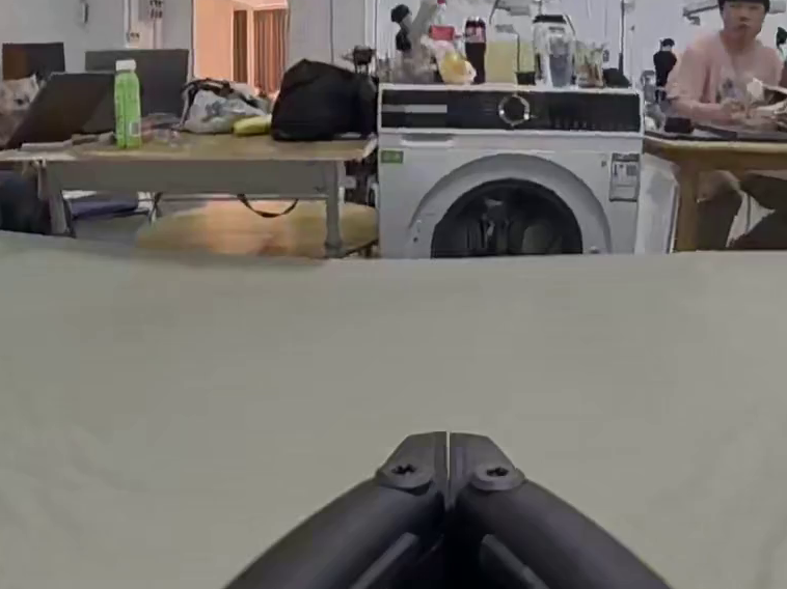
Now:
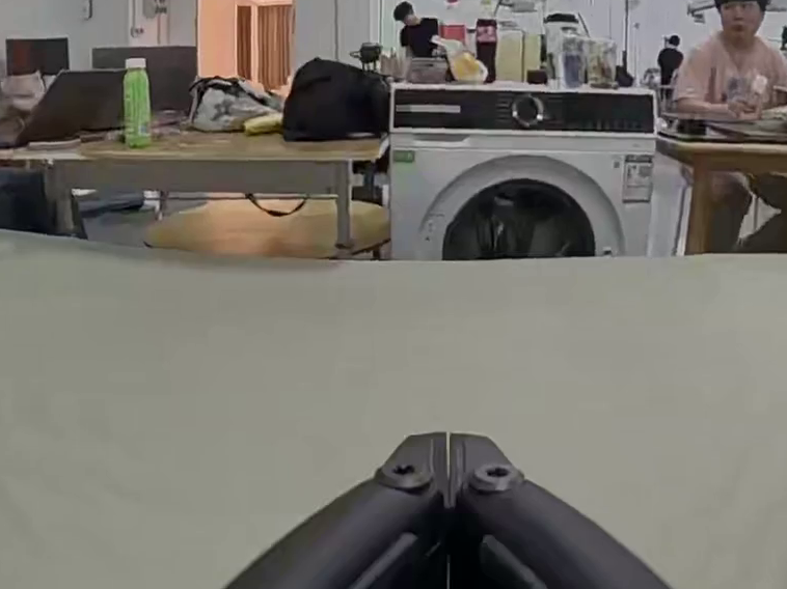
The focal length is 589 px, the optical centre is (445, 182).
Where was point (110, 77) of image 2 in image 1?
[102, 79]
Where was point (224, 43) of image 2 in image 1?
[220, 46]
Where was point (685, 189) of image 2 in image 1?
[675, 188]
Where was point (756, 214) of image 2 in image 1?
[748, 213]
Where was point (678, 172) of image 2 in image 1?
[667, 171]
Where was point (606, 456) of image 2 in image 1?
[578, 447]
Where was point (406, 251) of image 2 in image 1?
[395, 250]
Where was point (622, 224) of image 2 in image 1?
[609, 222]
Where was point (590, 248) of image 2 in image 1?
[578, 246]
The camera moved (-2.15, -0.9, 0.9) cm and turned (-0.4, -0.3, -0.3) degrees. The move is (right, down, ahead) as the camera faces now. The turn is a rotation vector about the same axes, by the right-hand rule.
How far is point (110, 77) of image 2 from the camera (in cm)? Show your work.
Match in image 1: (102, 79)
Lens distortion: too large to triangulate
Depth by eye ≈ 119.7 cm
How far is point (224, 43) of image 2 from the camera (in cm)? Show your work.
Match in image 1: (220, 46)
Lens distortion: too large to triangulate
Depth by eye ≈ 640.8 cm
